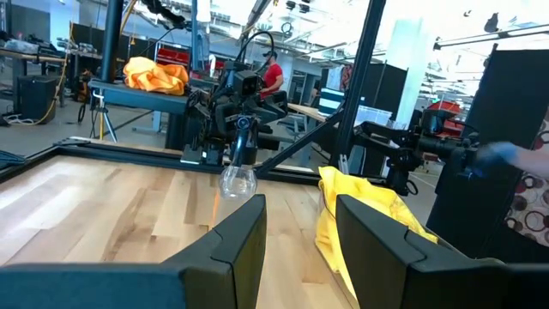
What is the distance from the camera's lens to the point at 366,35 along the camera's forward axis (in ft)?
2.487

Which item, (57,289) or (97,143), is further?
(97,143)

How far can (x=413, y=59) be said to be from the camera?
4.414m

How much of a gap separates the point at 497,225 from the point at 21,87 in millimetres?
5654

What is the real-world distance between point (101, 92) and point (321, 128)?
2.669ft

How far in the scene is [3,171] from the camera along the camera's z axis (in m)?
0.499

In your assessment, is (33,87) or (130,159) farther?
(33,87)

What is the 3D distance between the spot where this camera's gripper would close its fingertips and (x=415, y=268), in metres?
0.056

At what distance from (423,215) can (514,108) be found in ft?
4.542

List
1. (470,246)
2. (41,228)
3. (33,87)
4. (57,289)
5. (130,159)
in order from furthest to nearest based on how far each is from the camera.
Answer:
(33,87) > (470,246) > (130,159) > (41,228) > (57,289)

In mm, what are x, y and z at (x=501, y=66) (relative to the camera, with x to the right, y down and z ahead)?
(1822, -738, 2231)

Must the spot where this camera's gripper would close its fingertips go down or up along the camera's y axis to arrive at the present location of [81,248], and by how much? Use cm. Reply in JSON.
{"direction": "down", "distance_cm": 10.3}

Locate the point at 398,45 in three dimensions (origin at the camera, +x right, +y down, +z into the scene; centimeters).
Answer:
(194.8, -180.1, 442.7)

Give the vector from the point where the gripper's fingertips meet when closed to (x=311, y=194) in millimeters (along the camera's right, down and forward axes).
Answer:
(85, 82, 654)

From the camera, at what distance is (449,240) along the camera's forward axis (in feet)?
7.902

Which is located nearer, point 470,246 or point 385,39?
point 470,246

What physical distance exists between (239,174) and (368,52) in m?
0.619

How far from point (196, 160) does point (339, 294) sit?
522 millimetres

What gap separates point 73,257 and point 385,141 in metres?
0.921

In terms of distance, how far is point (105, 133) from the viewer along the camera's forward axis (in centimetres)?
112.0

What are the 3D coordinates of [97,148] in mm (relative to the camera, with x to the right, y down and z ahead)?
(-479, -25, 736)

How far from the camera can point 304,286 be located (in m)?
0.390

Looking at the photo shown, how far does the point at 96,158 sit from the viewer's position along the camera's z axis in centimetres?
69.5

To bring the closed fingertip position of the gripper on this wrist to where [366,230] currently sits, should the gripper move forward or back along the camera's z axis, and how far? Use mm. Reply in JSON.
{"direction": "back", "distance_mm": 33}

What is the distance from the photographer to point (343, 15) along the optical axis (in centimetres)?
487.9

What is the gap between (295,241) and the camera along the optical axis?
50.2cm

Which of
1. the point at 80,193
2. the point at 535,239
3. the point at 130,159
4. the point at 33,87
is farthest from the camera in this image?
the point at 33,87
